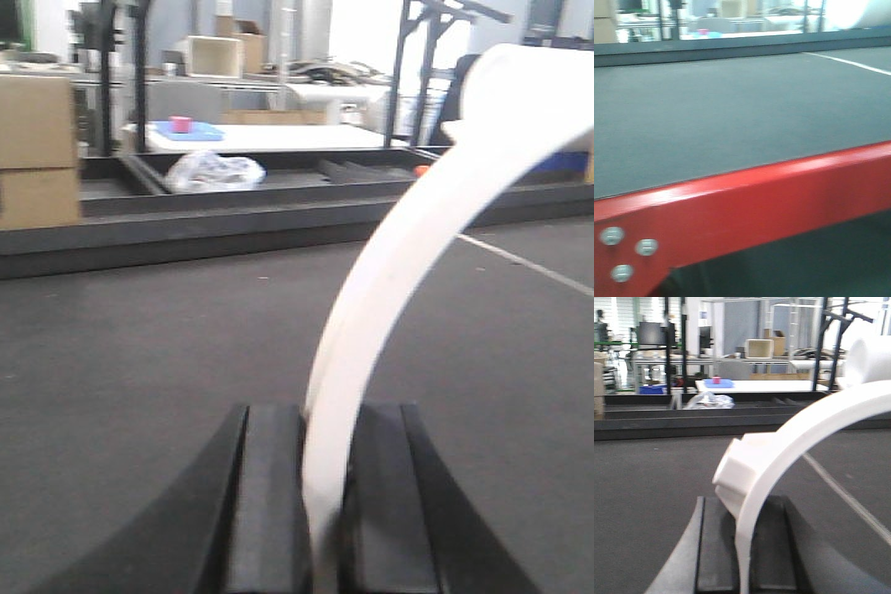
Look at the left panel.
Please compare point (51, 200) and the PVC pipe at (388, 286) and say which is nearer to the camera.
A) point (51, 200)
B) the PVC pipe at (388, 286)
B) the PVC pipe at (388, 286)
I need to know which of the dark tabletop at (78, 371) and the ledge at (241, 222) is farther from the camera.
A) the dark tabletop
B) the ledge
B) the ledge
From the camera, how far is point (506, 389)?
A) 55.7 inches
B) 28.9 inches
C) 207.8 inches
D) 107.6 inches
B) 28.9 inches
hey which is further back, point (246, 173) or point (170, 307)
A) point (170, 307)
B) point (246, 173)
B) point (246, 173)
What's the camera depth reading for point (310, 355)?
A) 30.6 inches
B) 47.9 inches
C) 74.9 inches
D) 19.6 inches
A) 30.6 inches
